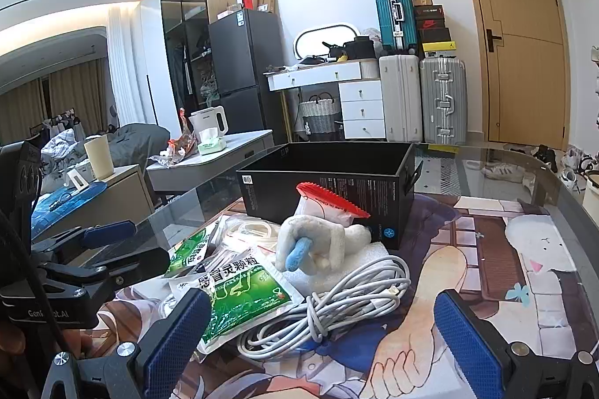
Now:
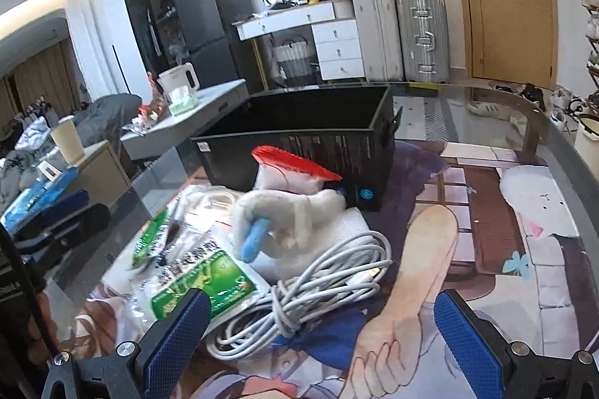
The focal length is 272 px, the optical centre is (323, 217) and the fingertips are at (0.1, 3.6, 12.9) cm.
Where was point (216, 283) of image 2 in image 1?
[254, 291]
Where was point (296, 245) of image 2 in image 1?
[329, 266]
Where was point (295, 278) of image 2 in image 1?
[326, 292]
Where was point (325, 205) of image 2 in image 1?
[355, 237]
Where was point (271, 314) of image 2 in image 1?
[302, 320]
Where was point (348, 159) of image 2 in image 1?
[376, 201]
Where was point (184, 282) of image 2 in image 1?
[223, 287]
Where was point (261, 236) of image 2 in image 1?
[304, 251]
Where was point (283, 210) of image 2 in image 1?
[322, 234]
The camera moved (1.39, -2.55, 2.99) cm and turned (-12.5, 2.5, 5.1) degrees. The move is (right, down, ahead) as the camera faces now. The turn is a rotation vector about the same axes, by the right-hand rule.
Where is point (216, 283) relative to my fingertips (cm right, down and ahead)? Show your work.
Match in image 1: (254, 291)
Lens distortion: small
Corrected for the turn = (254, 291) rotated by (12.5, -2.5, -5.1) degrees = (248, 237)
Disparity in y = 237 - 283 = -46 px
Pixels from centre = 237 - 217 = 20 px
Depth = (focal length × move down - pixels from centre × move ahead) / disparity = (272 × (-2.55) - 20 × 2.99) / (-46) = (-693.6 - 59.8) / (-46) = -753.4 / (-46) = 16.4 cm
Right of the camera ≈ -7.0 cm
Down from the camera ≈ 4.3 cm
From the fingertips = (right, down, depth) - fingertips = (-7.0, 4.3, 16.4) - (0.1, 3.6, 12.9) = (-7.1, 0.7, 3.5) cm
Between the fingers? no
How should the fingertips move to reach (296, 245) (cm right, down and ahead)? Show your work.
Match in image 1: (329, 266)
Lens distortion: small
Corrected for the turn = (329, 266) rotated by (12.5, -2.5, -5.1) degrees = (319, 206)
Disparity in y = 206 - 245 = -39 px
Pixels from centre = 206 - 217 = -11 px
Depth = (focal length × move down - pixels from centre × move ahead) / disparity = (272 × (-2.55) - (-11) × 2.99) / (-39) = (-693.6 - (-32.89)) / (-39) = -660.71 / (-39) = 16.9 cm
Right of the camera = (x - centre x) × depth / focal length = (296 - 323) × 16.9 / 272 = -1.7 cm
Down from the camera = (y - centre y) × depth / focal length = (245 - 217) × 16.9 / 272 = 1.7 cm
From the fingertips = (right, down, depth) - fingertips = (-1.7, 1.7, 16.9) - (0.1, 3.6, 12.9) = (-1.8, -1.9, 4.0) cm
Between the fingers? no
